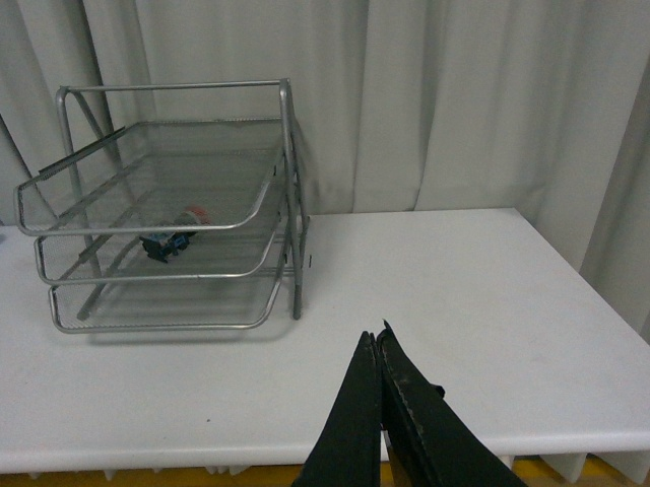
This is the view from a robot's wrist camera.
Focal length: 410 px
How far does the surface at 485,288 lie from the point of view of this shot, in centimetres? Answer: ~55.4 cm
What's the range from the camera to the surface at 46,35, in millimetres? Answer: ~576 mm
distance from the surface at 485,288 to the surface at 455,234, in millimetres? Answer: ~151 mm
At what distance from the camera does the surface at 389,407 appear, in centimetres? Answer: ~7.9 cm
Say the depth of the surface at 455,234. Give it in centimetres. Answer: ~68.4 cm
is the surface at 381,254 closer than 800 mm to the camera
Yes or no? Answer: yes
